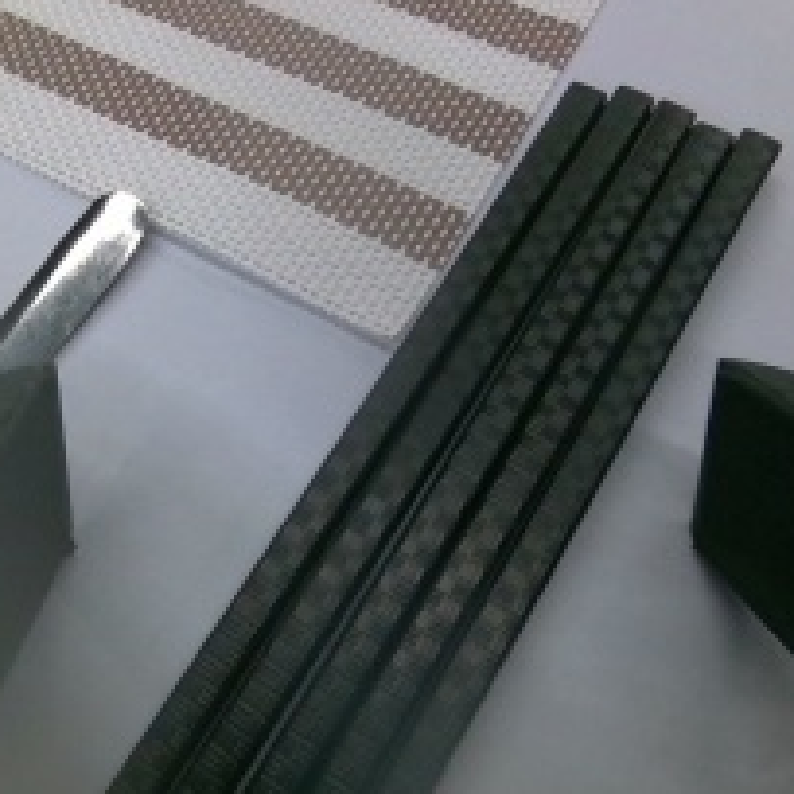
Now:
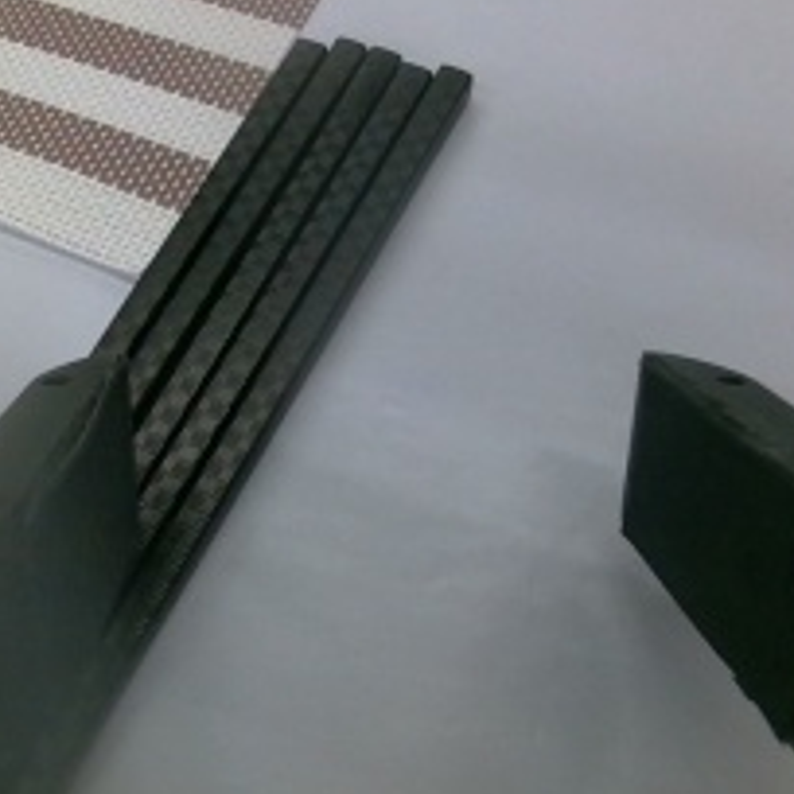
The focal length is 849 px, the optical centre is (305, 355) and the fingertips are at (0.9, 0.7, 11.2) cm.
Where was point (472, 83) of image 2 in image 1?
[780, 154]
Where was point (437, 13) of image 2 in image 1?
[726, 69]
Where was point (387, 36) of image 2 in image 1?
[673, 90]
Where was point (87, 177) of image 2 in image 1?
[323, 215]
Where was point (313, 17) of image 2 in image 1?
[575, 59]
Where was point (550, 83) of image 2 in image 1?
out of view
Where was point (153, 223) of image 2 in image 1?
[403, 278]
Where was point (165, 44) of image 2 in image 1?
[407, 72]
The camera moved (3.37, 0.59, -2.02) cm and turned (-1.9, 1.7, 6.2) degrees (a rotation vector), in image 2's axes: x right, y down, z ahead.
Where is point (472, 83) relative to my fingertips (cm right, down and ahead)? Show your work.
In image 1: (780, 154)
Lens distortion: small
Without the rotation = (780, 154) rotated by (1.9, -1.7, -6.2) degrees = (726, 79)
Shift in x = 726 - 472 = 254 px
Pixels from centre = 726 - 305 = 421 px
Depth = (focal length · move right - pixels from centre · move ahead) / shift = (849 · 3.37 - 421 · (-2.02)) / 254 = (2861.13 - (-850.42)) / 254 = 3711.55 / 254 = 14.6 cm
Right of the camera = (x - centre x) · depth / focal length = (472 - 305) · 14.6 / 849 = 2.9 cm
Down from the camera = (y - centre y) · depth / focal length = (83 - 355) · 14.6 / 849 = -4.7 cm
Offset = (right, down, depth) - fingertips = (2.9, -4.7, 14.6) - (0.9, 0.7, 11.2) = (2.0, -5.4, 3.4) cm
Between the fingers? no
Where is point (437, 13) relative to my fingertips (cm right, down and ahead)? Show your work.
In image 1: (726, 69)
Lens distortion: small
Without the rotation = (726, 69) rotated by (1.9, -1.7, -6.2) degrees = (666, -1)
Shift in x = 666 - 437 = 229 px
Pixels from centre = 666 - 305 = 361 px
Depth = (focal length · move right - pixels from centre · move ahead) / shift = (849 · 3.37 - 361 · (-2.02)) / 229 = (2861.13 - (-729.22)) / 229 = 3590.35 / 229 = 15.7 cm
Right of the camera = (x - centre x) · depth / focal length = (437 - 305) · 15.7 / 849 = 2.4 cm
Down from the camera = (y - centre y) · depth / focal length = (13 - 355) · 15.7 / 849 = -6.3 cm
Offset = (right, down, depth) - fingertips = (2.4, -6.3, 15.7) - (0.9, 0.7, 11.2) = (1.5, -7.0, 4.5) cm
Between the fingers? no
